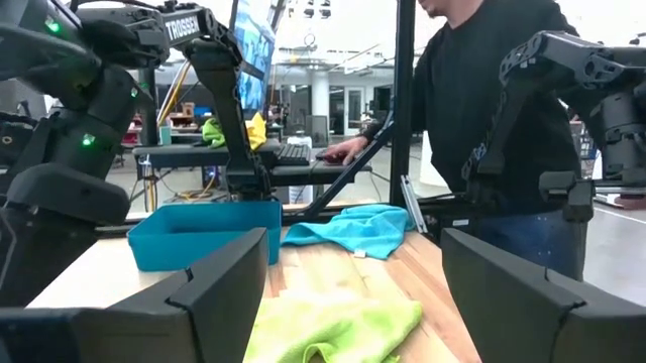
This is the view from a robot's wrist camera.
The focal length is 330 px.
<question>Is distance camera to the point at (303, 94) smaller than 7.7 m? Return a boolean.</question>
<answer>true</answer>
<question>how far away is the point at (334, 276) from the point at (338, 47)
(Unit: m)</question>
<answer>around 4.11 m</answer>
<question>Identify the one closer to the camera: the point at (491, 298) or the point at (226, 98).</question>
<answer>the point at (491, 298)</answer>
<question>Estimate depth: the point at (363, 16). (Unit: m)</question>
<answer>around 4.07 m</answer>
